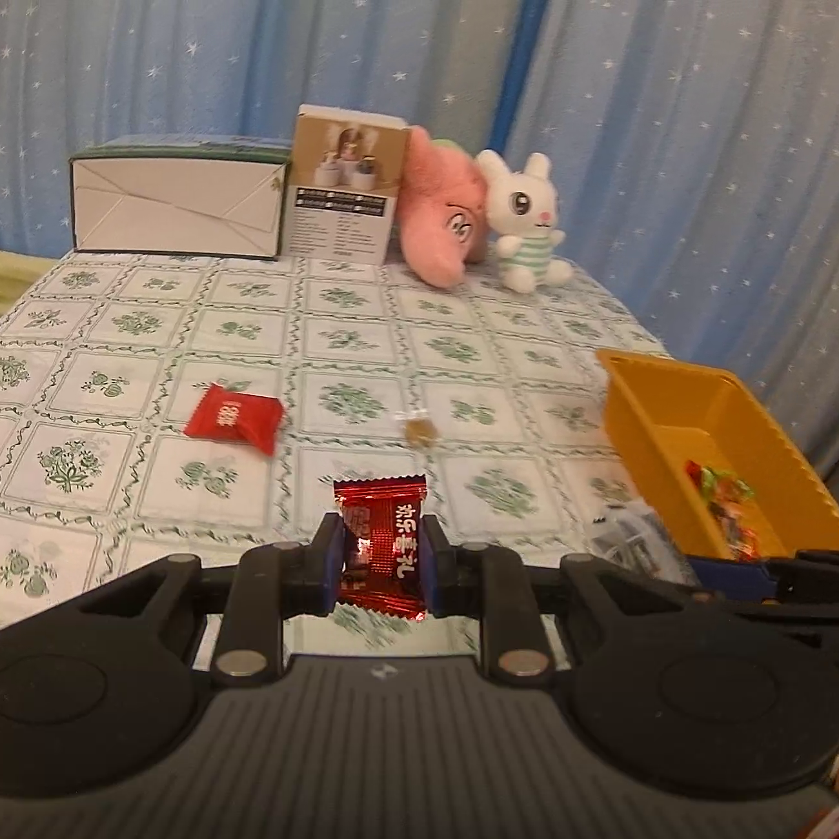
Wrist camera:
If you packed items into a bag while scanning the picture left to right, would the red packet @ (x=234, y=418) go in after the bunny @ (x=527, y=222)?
No
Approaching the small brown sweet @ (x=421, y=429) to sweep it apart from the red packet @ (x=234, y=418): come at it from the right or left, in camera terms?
Left
